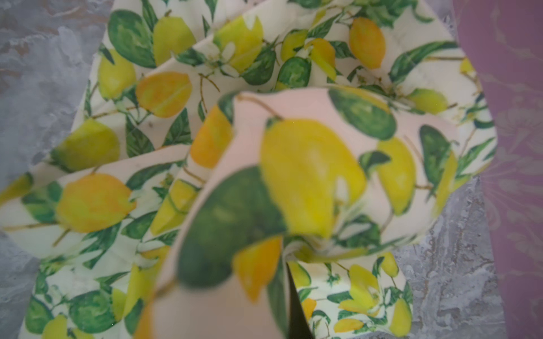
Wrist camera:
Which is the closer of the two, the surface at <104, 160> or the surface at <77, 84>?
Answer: Should be the surface at <104, 160>.
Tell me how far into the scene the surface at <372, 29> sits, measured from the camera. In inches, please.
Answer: That's 3.1 inches.
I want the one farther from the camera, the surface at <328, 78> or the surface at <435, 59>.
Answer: the surface at <328, 78>
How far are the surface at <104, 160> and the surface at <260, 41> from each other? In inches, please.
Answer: Roughly 3.3 inches in a straight line.
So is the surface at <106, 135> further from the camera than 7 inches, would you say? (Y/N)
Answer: N
